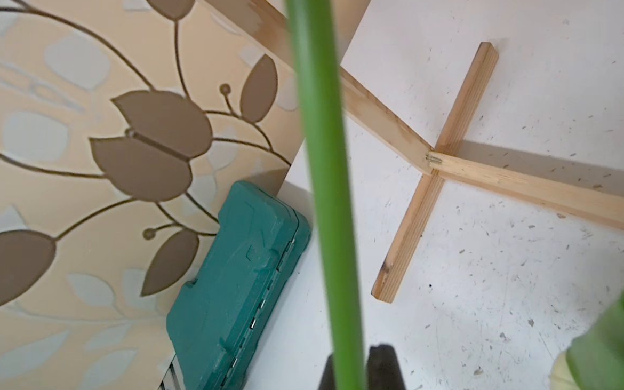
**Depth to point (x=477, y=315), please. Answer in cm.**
28.7 cm.

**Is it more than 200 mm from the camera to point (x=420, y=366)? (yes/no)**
Yes.

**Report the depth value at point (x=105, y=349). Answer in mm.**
Maybe 586 mm.

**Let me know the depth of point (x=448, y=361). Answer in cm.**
29.3 cm, roughly.

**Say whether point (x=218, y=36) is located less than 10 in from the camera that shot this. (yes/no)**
No.

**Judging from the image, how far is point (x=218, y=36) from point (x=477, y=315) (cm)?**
It comes to 48.0 cm.

